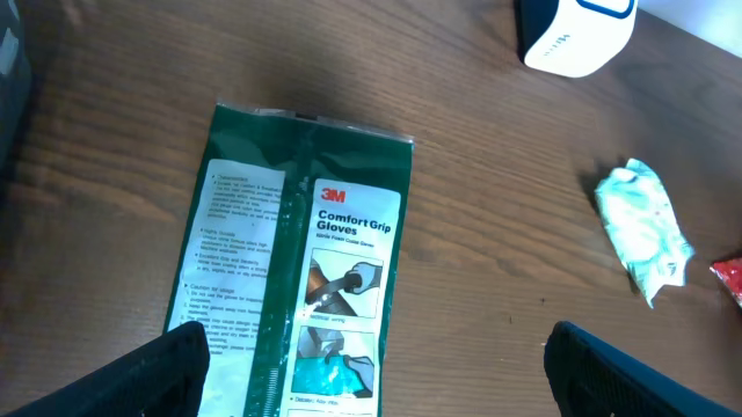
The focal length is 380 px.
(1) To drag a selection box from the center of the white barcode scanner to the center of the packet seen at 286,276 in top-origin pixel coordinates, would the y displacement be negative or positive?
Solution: positive
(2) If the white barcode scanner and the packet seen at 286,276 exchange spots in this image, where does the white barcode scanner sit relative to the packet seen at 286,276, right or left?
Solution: left
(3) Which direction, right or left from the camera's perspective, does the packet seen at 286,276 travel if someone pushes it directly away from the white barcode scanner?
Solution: left
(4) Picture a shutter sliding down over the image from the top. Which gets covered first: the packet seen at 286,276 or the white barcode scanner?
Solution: the white barcode scanner
